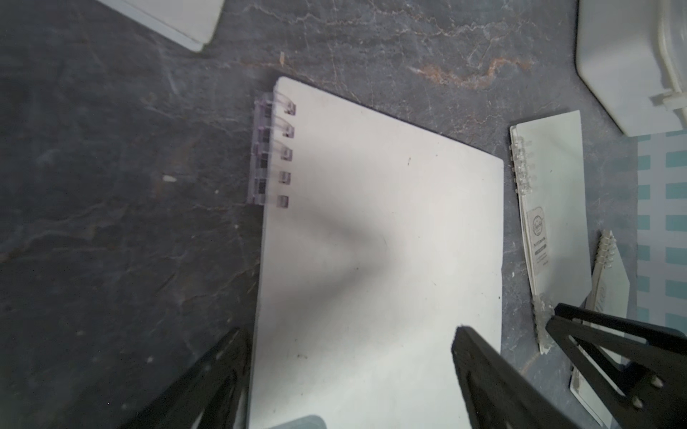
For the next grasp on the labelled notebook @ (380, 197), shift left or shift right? Right, as far as I can tell.
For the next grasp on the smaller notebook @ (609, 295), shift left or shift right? Right, as far as I can tell.
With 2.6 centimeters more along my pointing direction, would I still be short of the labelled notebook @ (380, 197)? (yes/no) Yes.
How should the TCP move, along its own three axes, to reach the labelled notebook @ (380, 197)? It's 1.9 centimeters to the right, 3.2 centimeters up and 6.2 centimeters forward.
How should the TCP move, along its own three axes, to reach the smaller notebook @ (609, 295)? In the gripper's own frame, the offset from the fingertips to the smaller notebook @ (609, 295) is 36.6 centimeters to the right, 16.5 centimeters down and 18.4 centimeters forward.
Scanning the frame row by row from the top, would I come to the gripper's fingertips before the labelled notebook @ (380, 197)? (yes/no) No.
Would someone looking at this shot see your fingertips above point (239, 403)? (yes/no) Yes.
